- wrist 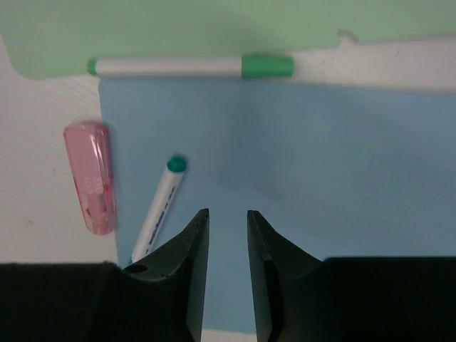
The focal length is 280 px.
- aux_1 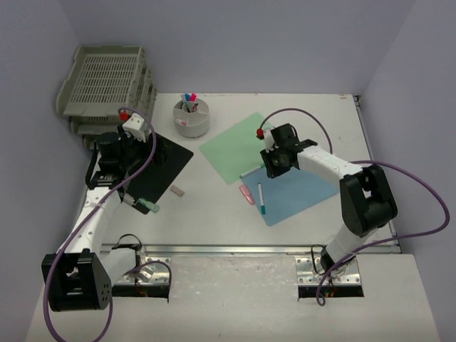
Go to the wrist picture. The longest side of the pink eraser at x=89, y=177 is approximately 8.4 centimetres.
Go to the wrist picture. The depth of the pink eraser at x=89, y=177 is 19.1 centimetres.
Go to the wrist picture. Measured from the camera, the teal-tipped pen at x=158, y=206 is 20.8 centimetres away.
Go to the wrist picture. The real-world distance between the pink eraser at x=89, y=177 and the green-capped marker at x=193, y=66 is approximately 10.2 centimetres.
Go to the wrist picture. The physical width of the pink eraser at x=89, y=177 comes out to 2.6 centimetres.
